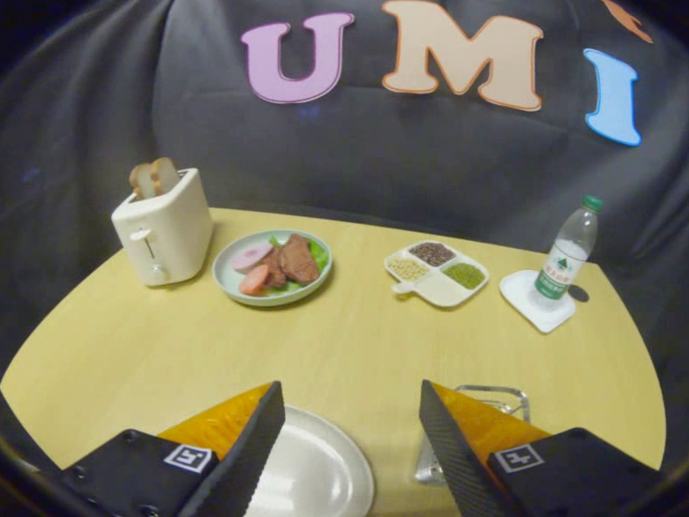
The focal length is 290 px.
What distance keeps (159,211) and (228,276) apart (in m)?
0.180

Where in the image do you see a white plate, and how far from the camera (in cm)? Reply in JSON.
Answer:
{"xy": [311, 484], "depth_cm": 18.6}

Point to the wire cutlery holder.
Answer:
(498, 399)

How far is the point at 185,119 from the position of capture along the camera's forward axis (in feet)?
2.183

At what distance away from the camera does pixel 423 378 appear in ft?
1.003

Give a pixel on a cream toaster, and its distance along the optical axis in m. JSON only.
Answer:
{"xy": [161, 232], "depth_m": 0.397}

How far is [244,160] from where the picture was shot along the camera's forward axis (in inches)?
27.75

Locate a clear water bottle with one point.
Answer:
(567, 254)

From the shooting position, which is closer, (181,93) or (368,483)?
(368,483)

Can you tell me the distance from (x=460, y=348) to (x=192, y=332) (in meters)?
0.376

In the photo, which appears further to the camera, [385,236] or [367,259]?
[385,236]

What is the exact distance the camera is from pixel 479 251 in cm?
55.3

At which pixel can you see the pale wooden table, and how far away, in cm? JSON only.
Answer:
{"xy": [356, 343], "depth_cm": 35.7}

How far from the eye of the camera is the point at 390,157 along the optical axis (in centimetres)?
60.4

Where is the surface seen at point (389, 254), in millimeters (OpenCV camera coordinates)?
(85, -9, 546)

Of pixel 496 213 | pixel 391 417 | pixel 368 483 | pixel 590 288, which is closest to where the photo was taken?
pixel 368 483

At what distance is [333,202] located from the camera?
712 millimetres

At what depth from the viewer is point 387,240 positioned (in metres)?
0.598

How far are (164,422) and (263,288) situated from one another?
269 millimetres

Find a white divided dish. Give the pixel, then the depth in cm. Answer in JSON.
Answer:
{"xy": [439, 290], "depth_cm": 42.8}

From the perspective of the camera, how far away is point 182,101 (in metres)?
0.632

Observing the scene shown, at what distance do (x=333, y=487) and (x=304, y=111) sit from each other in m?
0.757

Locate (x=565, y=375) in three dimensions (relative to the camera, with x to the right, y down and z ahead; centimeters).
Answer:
(30.3, 18.0, 27.8)
